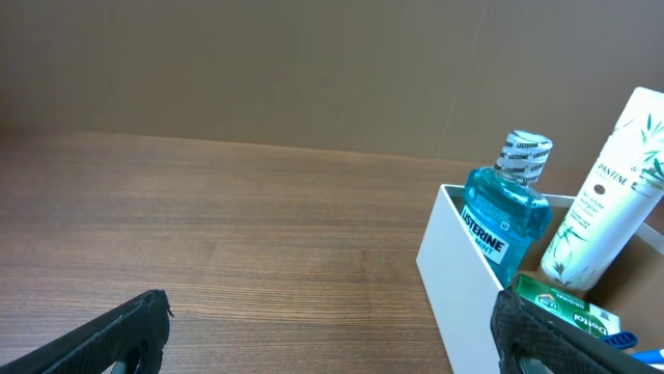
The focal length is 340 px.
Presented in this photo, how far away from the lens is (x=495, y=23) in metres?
0.526

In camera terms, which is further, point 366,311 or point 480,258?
point 366,311

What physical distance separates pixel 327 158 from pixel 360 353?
36.9cm

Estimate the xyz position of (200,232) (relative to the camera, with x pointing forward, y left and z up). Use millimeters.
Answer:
(382, 149, -50)

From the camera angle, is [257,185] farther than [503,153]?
Yes

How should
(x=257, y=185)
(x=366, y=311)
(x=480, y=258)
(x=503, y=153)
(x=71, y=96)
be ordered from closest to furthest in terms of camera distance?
(x=480, y=258) < (x=503, y=153) < (x=366, y=311) < (x=257, y=185) < (x=71, y=96)

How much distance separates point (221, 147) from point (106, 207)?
21.9cm

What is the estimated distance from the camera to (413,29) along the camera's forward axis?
524 millimetres

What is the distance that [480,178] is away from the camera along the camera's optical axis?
285 mm

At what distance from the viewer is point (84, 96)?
21.56 inches

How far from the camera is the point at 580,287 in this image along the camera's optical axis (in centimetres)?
32.6

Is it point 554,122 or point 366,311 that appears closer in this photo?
point 366,311

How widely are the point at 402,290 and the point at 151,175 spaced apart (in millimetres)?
375

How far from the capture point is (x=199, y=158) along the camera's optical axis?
535mm

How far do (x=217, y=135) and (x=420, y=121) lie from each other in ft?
1.195

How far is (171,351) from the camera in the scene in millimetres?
256

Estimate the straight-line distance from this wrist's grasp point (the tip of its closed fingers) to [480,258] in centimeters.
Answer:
17.7

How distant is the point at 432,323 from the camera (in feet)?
1.014

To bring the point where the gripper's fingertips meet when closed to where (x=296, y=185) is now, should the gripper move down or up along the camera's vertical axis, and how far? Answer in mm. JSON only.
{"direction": "up", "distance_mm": 38}

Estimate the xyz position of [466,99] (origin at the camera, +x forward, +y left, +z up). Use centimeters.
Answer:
(58.9, -23.5, 15.6)

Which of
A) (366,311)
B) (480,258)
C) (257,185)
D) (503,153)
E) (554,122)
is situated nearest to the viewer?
(480,258)

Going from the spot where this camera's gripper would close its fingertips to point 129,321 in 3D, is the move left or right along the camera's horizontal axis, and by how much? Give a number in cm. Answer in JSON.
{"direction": "left", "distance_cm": 4.6}

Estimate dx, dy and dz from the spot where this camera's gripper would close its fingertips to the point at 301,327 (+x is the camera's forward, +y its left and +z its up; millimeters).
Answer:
(193, 26, -86)

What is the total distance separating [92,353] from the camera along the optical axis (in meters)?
0.066

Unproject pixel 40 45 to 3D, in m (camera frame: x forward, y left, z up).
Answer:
(0.505, 0.441, 0.216)

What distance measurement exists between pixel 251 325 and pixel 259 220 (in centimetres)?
15.2

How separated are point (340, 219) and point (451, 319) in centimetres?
19.3
